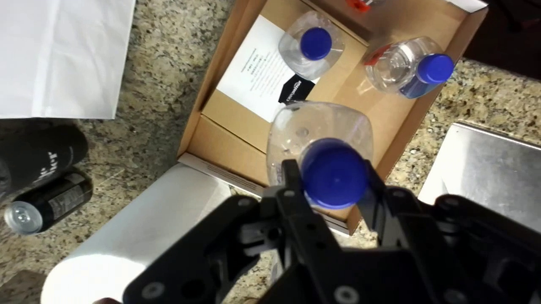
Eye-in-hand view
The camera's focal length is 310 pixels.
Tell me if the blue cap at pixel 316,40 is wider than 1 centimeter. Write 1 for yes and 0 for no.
1
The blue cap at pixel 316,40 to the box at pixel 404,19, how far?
Somewhere around 25.8 centimeters.
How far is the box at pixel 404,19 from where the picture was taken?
The box at pixel 404,19 sits about 47.4 centimeters away.
